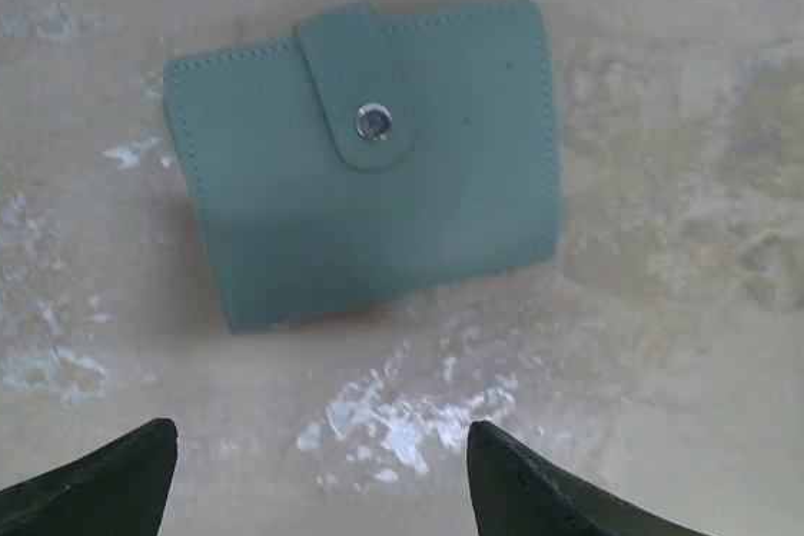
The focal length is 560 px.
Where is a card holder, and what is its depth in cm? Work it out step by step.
Pixel: (369, 159)
Edge pixels: (192, 197), (553, 106)
Span in the image = √((553 − 192)² + (197 − 106)²) = 372 px
Actual span ≈ 10.5 cm
Depth = focal length × actual span ÷ span in the image = 560 × 10.5 ÷ 372 = 15.8 cm
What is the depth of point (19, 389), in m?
0.182
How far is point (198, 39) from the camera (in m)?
0.159
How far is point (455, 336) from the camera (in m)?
0.193
